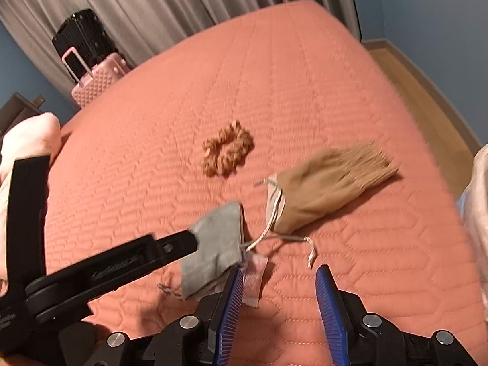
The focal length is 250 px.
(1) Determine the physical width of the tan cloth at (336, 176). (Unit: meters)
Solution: approximately 0.053 m
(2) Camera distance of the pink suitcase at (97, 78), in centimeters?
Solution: approximately 115.2 cm
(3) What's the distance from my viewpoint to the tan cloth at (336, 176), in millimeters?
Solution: approximately 218 mm
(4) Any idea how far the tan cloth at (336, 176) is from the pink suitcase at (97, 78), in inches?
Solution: approximately 70.9 in
